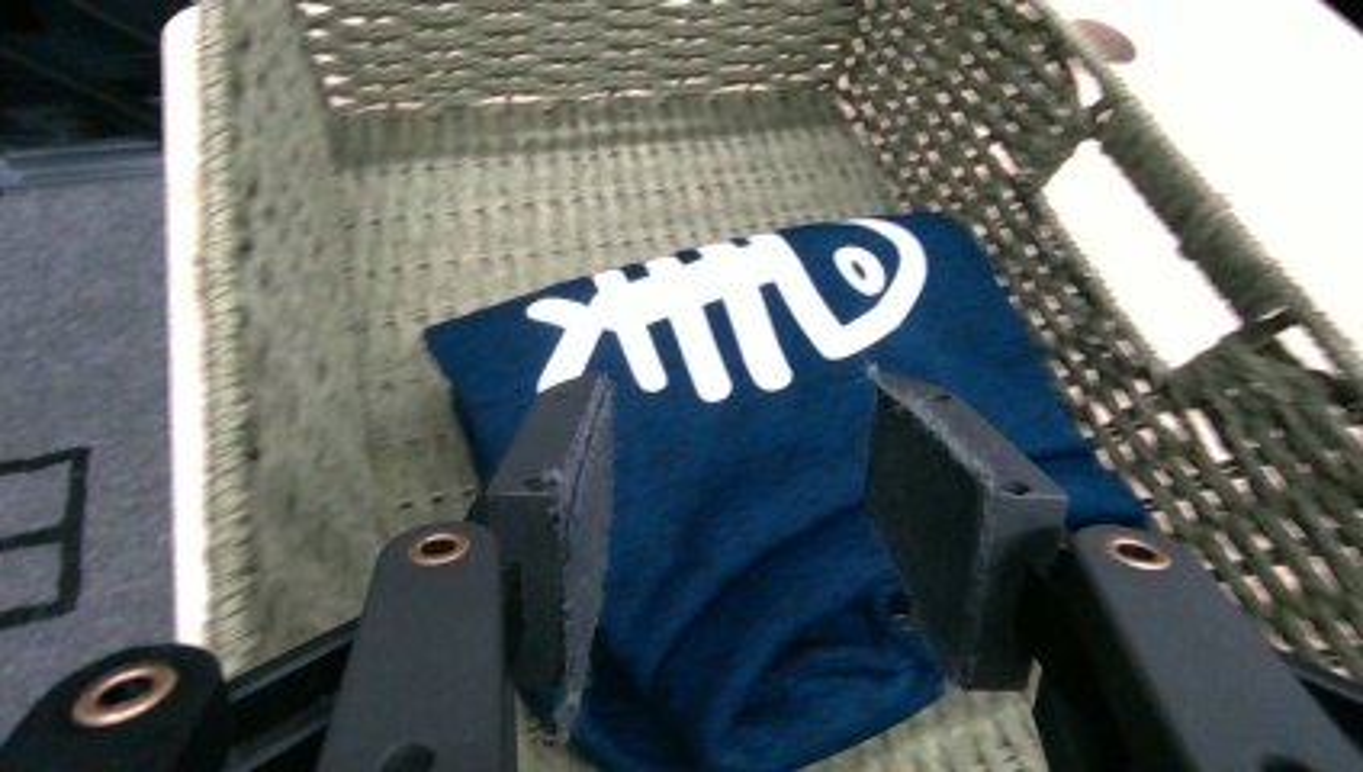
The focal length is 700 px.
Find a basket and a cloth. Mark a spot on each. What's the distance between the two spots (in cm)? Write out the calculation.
Basket: at (461, 152), depth ≈ 31.9 cm
Cloth: at (760, 667), depth ≈ 17.0 cm
Difference across the image ≈ 21.3 cm
Depth difference = 31.9 - 17.0 = 14.9 cm
Total distance = √(difference across the image² + depth difference²) = √(21.3² + 14.9²) = 26.0 cm
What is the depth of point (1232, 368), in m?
0.203
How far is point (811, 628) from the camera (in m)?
0.180
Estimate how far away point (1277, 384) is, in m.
0.193
